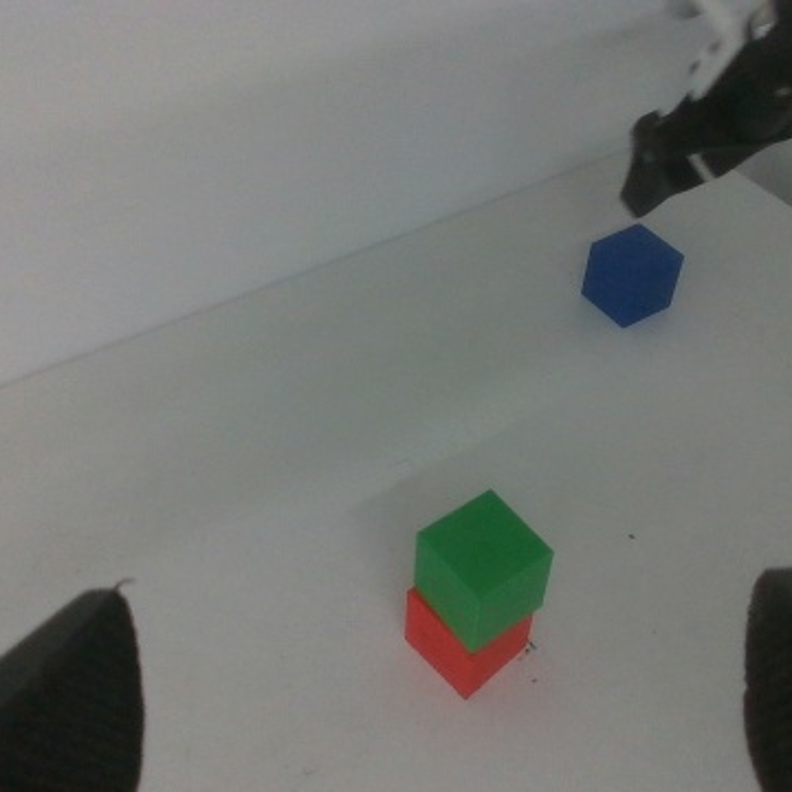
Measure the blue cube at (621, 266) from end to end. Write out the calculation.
Actual size ≈ 7.3 cm
Opposite edges: (593, 244), (669, 304)
Size in the image = √((669 - 593)² + (304 - 244)²) = 97 px
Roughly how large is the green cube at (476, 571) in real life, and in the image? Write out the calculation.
Actual size ≈ 6.5 cm
Opposite edges: (430, 604), (533, 532)
Size in the image = √((533 - 430)² + (604 - 532)²) = 126 px
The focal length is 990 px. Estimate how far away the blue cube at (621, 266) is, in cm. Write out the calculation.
Depth = focal length × actual size / size in the image = 990 × 7.3 / 97 = 74.5 cm
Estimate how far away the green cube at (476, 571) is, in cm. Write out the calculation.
Depth = focal length × actual size / size in the image = 990 × 6.5 / 126 = 51.1 cm
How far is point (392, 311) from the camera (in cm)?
76.2
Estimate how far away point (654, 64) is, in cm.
90.1
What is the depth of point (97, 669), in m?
0.104
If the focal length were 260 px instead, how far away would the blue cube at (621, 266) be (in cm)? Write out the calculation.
Depth = focal length × actual size / size in the image = 260 × 7.3 / 97 = 19.6 cm
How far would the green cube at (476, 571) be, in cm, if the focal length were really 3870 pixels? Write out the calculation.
Depth = focal length × actual size / size in the image = 3870 × 6.5 / 126 = 199.6 cm
